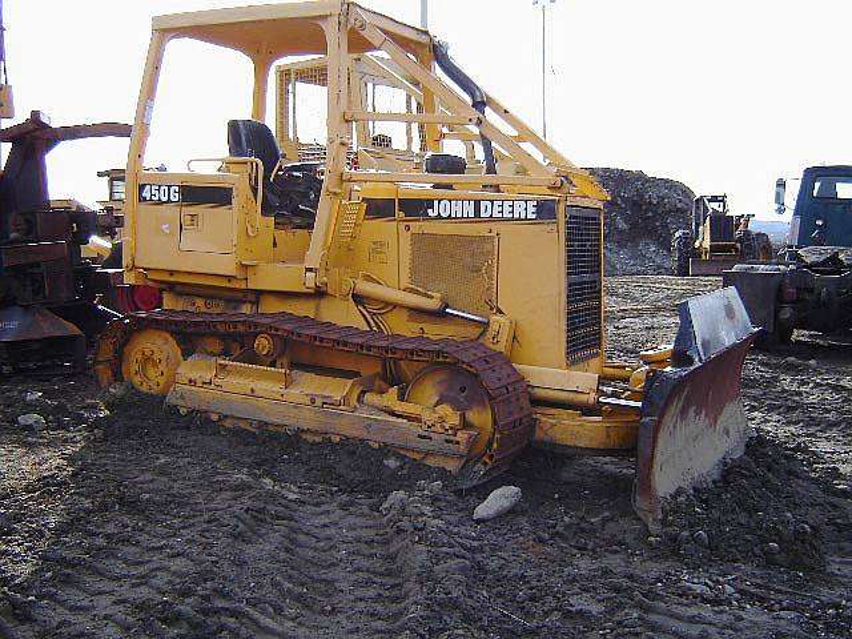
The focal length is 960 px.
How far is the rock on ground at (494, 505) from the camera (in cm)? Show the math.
Endpoints: (472, 515), (521, 490)
True size ≈ 30.0 cm
Size in the image = √((521 - 472)² + (515 - 490)²) = 55 px
Distance = focal length · true size / size in the image = 960 · 30.0 / 55 = 523.6 cm
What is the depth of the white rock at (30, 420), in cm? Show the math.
Endpoints: (16, 419), (45, 423)
True size ≈ 21.3 cm
Size in the image = √((45 - 16)² + (423 - 419)²) = 29 px
Distance = focal length · true size / size in the image = 960 · 21.3 / 29 = 705.1 cm
